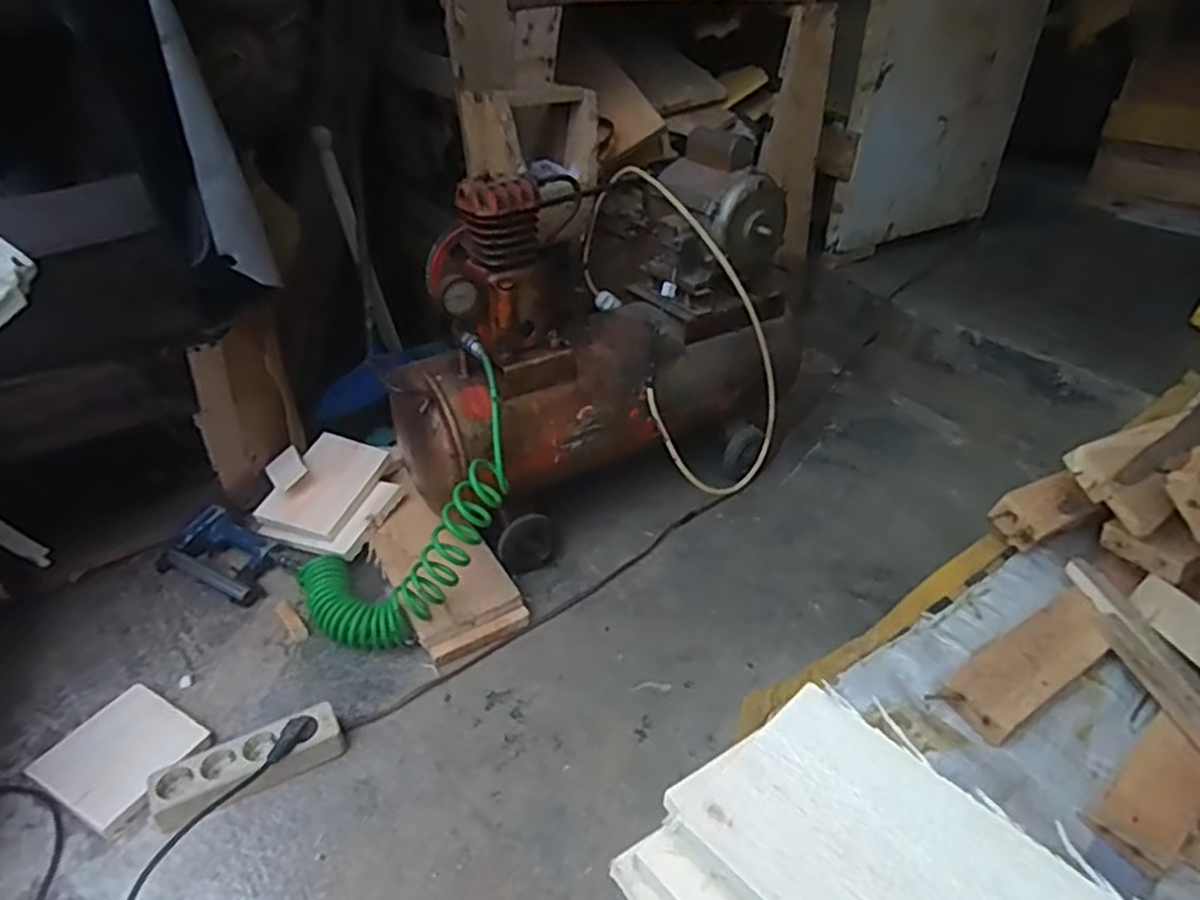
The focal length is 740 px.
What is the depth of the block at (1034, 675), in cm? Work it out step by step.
Endpoints: (962, 717), (1094, 607)
Real span ≈ 16.0 cm
Span in pixels = √((1094 − 962)² + (717 − 607)²) = 172 px
Depth = focal length × real span ÷ span in pixels = 740 × 16.0 ÷ 172 = 68.8 cm
